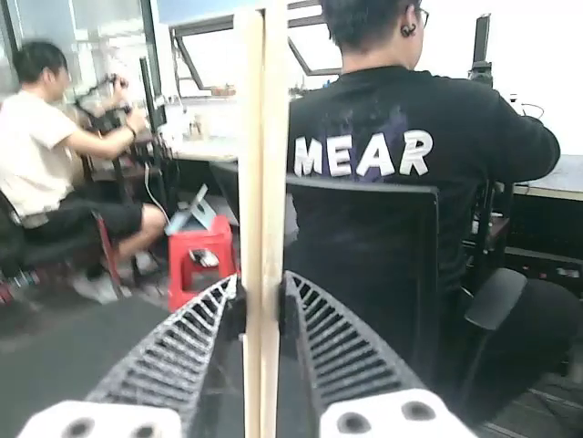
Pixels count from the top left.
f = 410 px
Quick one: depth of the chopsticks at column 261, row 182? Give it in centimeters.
11.9
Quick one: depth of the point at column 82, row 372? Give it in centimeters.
56.2
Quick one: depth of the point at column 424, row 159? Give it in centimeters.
64.9
